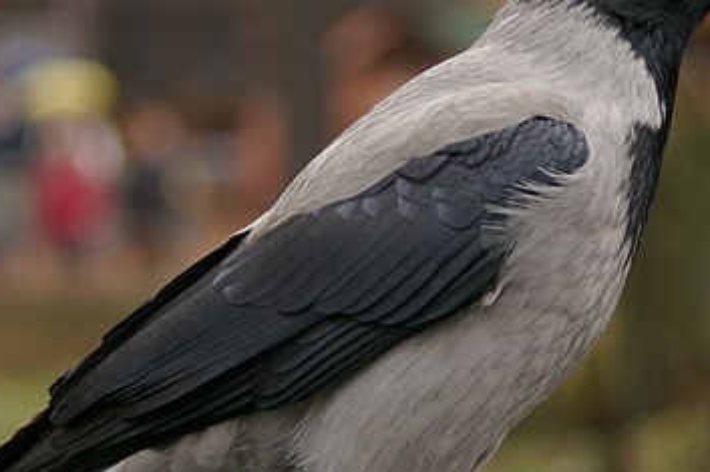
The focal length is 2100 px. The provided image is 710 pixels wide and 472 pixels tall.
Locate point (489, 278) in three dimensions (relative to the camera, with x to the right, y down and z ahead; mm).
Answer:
(169, 53, 2635)

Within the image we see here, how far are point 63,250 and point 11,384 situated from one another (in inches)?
111

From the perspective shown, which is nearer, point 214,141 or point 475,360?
point 475,360

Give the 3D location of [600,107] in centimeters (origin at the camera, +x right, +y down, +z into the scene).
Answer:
(32, -17, 277)

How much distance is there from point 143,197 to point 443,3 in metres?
5.38

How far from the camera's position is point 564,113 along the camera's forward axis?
276 centimetres

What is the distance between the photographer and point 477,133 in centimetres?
275

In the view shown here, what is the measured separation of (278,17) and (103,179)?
247cm

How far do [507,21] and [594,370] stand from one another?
7.38 m

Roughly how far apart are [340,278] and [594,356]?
7.58 meters

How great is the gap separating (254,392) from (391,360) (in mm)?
176

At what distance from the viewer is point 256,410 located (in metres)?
2.64

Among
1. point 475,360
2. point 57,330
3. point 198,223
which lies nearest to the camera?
point 475,360

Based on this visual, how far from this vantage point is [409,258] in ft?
8.72

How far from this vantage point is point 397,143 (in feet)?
9.01

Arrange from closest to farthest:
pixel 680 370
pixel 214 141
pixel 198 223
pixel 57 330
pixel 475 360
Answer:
pixel 475 360 < pixel 680 370 < pixel 57 330 < pixel 198 223 < pixel 214 141

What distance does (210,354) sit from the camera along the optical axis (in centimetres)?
261

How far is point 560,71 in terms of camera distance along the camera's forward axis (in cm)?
281

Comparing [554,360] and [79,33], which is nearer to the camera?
[554,360]

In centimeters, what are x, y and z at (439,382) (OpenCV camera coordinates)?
(11, 18, 261)

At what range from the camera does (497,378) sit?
2618 mm

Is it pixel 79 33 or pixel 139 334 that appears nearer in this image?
pixel 139 334

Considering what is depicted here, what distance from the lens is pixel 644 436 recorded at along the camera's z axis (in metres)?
9.44
